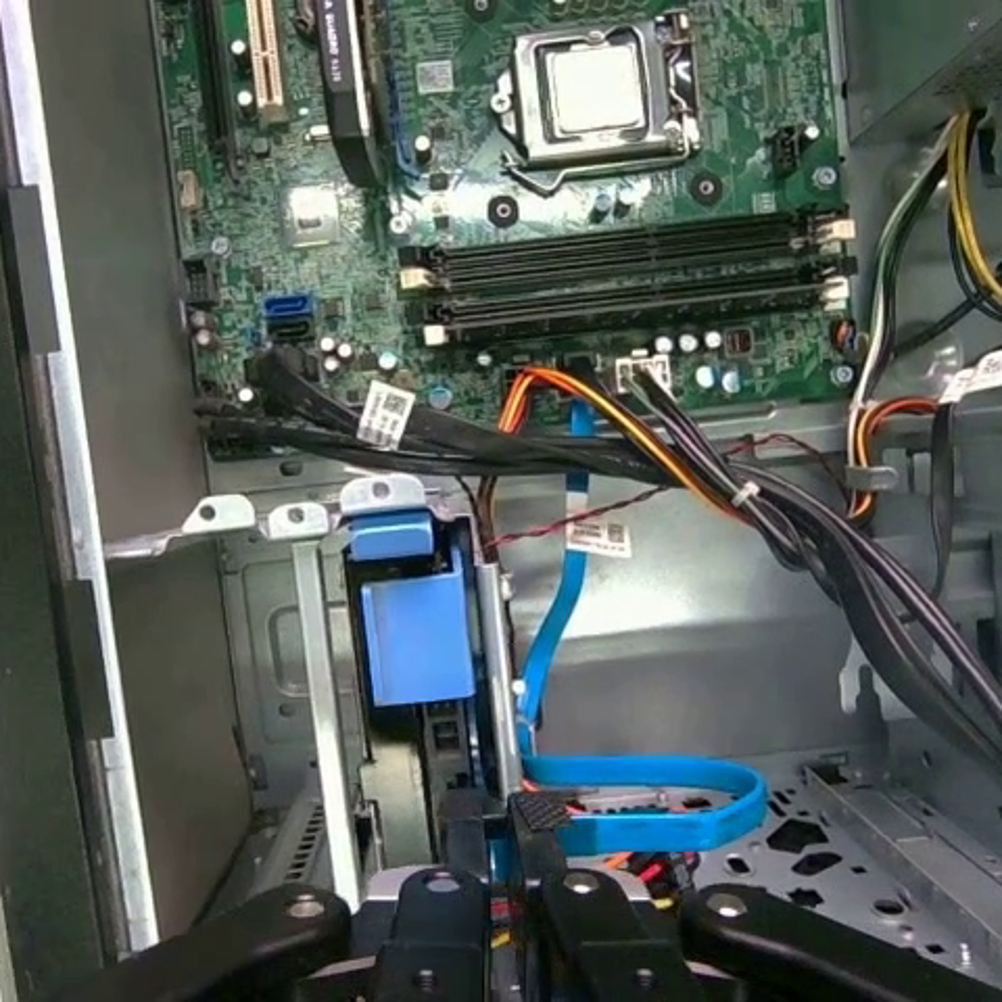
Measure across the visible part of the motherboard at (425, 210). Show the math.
Real size: about 24.3 cm
Edge pixels: (176, 210), (844, 210)
Size in the image = 844 - 176 = 668 px
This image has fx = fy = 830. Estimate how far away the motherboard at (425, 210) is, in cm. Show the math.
Depth = focal length * real size / size in the image = 830 * 24.3 / 668 = 30.2 cm
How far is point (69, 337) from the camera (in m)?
0.159
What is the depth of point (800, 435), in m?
0.314
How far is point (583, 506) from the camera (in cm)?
26.9
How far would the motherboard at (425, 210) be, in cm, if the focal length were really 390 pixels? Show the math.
Depth = focal length * real size / size in the image = 390 * 24.3 / 668 = 14.2 cm
